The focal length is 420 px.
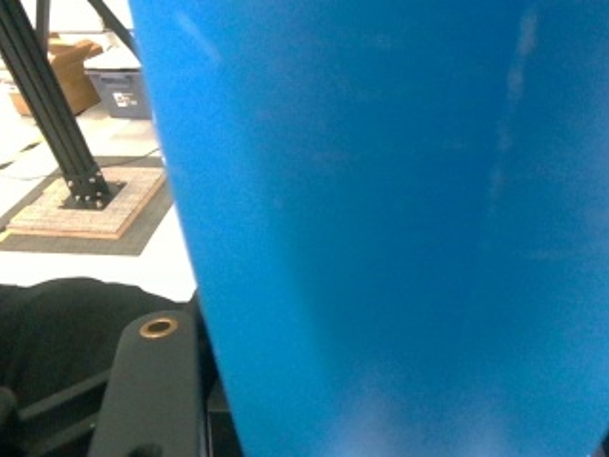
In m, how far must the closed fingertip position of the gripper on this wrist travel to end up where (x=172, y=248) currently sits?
1.56

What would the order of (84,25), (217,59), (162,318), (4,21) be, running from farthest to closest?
(84,25)
(4,21)
(162,318)
(217,59)

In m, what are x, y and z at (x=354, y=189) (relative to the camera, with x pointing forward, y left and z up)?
(0.044, -0.006, 0.004)

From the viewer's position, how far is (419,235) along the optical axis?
1.80 inches

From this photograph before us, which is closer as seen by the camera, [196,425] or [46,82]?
[196,425]

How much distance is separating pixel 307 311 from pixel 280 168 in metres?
0.02

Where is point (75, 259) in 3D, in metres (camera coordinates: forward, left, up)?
(1.643, 0.863, -0.119)

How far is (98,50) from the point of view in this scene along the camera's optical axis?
114.11 inches

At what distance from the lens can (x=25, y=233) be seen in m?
1.82

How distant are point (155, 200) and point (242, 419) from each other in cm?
190.8

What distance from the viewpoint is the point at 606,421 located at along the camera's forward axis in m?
0.07

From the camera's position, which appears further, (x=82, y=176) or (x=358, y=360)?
(x=82, y=176)

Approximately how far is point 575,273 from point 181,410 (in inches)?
2.30

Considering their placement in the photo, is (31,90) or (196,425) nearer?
(196,425)

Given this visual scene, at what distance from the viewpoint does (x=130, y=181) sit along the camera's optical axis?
2.01 m

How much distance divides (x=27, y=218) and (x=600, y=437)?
7.299ft

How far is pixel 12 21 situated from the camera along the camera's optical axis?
5.199 feet

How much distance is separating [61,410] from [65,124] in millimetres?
2011

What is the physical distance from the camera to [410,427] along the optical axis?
65 millimetres

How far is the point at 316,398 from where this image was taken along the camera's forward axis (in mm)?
63

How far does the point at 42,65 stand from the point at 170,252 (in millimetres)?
893

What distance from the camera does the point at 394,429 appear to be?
66mm

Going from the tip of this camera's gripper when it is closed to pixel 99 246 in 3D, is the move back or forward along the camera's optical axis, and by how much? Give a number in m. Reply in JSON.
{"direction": "forward", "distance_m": 1.568}

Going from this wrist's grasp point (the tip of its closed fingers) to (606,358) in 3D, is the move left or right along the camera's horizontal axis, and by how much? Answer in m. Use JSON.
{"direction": "right", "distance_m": 0.025}

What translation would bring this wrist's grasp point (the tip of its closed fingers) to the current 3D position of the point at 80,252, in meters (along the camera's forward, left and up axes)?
(1.561, 0.876, -0.085)

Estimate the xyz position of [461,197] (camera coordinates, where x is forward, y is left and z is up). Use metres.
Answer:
(0.043, -0.017, 0.003)

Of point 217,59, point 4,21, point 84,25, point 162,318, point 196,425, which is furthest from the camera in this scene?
point 84,25
